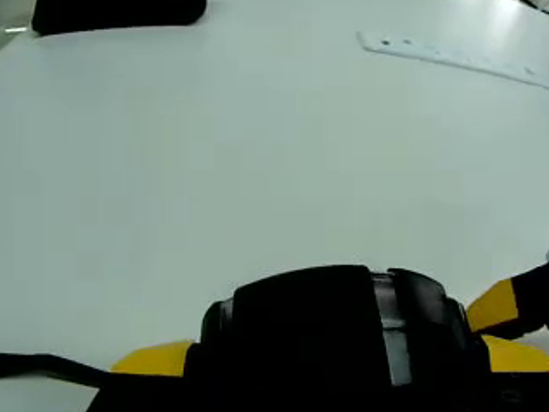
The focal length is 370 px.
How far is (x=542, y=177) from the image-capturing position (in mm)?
256

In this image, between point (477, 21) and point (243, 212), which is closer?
point (243, 212)

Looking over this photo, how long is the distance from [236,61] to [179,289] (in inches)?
9.31

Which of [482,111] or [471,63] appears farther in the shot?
[471,63]

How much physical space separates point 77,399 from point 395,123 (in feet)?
0.957

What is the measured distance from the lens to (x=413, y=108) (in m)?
0.305

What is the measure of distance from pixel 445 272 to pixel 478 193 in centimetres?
8.3

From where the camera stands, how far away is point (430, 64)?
0.373m

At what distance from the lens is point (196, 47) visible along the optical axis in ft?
1.140

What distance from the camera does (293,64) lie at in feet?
1.098

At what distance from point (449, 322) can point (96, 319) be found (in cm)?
15.8

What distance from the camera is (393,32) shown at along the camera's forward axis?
428mm

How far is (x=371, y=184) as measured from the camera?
9.32 inches

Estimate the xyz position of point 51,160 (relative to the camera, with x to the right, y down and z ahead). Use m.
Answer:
(-0.168, -0.029, 0.233)

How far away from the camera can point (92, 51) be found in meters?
0.336

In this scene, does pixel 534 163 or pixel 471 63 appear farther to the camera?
pixel 471 63

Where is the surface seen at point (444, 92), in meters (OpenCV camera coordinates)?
(0.171, -0.116, 0.332)

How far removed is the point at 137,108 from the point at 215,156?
0.294 feet

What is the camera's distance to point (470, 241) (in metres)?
0.208

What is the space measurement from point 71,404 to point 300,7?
19.73 inches

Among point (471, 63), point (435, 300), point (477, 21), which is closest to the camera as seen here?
point (435, 300)

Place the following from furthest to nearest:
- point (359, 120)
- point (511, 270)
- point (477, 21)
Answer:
point (477, 21)
point (359, 120)
point (511, 270)

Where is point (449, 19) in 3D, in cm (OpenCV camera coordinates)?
(29.1, -32.1, 51.5)
